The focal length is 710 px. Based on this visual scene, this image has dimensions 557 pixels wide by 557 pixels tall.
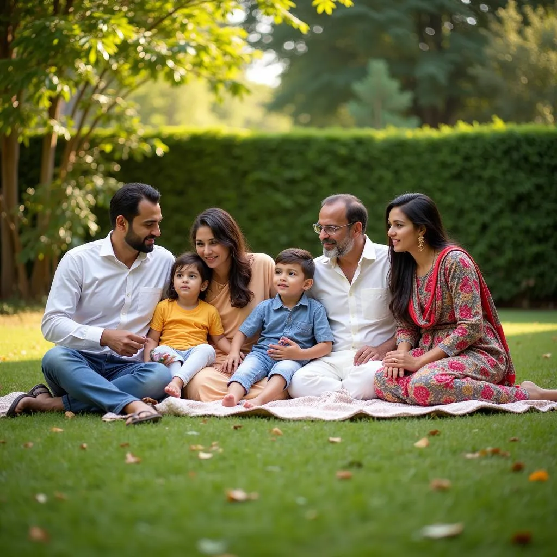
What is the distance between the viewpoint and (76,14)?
31.7 feet

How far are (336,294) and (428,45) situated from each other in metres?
25.1

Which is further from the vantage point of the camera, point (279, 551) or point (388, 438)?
point (388, 438)

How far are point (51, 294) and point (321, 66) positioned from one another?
83.3 ft

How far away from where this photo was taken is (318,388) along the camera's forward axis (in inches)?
193

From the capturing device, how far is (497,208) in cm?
1260

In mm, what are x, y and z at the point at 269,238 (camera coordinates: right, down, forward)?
(-164, -729, 12938)

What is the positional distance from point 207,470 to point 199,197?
10.2 metres

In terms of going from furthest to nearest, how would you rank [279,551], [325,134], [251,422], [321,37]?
1. [321,37]
2. [325,134]
3. [251,422]
4. [279,551]

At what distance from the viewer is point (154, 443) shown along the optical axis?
12.0 feet

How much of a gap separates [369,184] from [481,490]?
10.5 m

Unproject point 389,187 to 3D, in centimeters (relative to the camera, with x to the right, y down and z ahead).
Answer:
(202, -164, 1288)

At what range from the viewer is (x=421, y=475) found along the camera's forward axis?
3.04 m

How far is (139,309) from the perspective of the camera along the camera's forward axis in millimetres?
5094

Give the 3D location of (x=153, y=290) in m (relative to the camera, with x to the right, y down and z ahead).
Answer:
(-0.91, 0.09, 5.16)

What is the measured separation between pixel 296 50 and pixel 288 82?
1318 mm

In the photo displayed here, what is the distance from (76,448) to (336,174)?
9.91 meters

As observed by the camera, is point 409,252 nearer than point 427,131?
Yes

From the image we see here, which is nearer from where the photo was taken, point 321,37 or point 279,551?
point 279,551

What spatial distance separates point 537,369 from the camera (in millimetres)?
6316

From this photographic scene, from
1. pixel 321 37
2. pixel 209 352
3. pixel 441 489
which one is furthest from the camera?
pixel 321 37

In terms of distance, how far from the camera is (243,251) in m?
5.40

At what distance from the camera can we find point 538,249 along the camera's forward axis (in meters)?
12.6
